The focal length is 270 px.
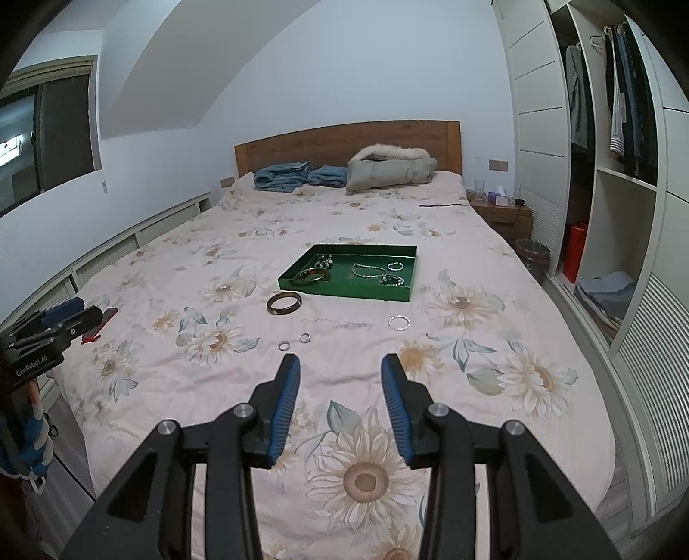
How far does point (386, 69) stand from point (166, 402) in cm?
222.1

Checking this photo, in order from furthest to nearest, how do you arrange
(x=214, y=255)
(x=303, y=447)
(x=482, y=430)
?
(x=214, y=255), (x=303, y=447), (x=482, y=430)

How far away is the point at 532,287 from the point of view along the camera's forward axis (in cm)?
50.0

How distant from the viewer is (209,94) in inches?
65.77

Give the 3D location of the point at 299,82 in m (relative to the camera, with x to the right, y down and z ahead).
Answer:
(-0.325, -1.653, 1.617)

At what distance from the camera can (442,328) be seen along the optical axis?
0.427 meters

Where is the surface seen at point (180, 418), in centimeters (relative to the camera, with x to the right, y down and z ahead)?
(-24.4, 19.5, 31.6)

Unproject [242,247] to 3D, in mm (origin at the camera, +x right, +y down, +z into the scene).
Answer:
(-362, -158, 923)

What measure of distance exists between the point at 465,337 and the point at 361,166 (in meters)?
1.356

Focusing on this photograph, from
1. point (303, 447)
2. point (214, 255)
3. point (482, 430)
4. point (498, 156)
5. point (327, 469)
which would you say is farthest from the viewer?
point (498, 156)

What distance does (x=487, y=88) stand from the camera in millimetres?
1310

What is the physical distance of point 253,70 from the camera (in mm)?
1602

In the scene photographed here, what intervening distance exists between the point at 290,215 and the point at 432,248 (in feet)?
2.516

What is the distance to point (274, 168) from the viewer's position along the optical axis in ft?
5.597

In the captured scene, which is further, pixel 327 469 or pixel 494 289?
pixel 494 289

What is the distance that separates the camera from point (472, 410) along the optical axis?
28.3 centimetres

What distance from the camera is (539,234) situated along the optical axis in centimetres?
135.1

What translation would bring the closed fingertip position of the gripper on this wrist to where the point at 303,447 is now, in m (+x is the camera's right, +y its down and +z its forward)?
(-0.046, 0.155, 0.150)

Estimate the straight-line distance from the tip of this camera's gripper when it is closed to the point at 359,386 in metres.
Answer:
0.247

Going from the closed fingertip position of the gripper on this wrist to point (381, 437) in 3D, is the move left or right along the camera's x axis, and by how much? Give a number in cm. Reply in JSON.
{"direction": "right", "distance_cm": 4.8}

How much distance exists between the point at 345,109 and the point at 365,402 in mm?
2031

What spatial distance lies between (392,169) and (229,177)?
1.603 metres

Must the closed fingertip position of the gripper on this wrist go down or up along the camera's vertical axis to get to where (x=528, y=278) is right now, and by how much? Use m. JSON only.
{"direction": "up", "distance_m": 0.066}

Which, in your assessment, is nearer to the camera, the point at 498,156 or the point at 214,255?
the point at 214,255

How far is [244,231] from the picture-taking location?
43.99 inches

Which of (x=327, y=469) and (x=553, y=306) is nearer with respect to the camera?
(x=327, y=469)

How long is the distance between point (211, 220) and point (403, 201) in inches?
44.07
